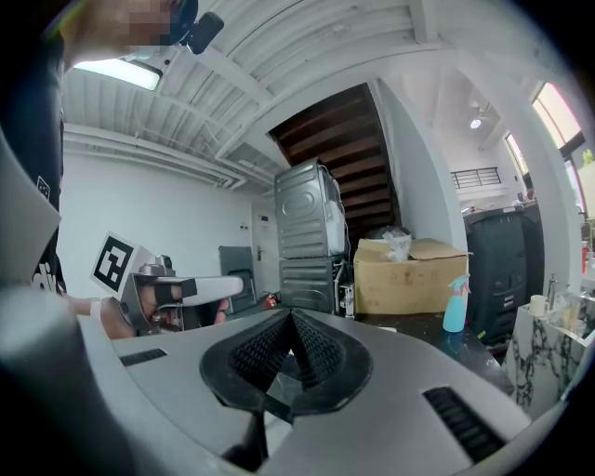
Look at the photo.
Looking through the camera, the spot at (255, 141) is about 156.4 cm away.
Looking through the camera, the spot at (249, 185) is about 275.3 cm away.
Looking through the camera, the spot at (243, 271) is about 224.2 cm away.
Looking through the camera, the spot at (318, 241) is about 107.7 cm away.
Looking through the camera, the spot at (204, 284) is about 14.7 cm away.
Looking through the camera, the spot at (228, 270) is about 202.1 cm away.
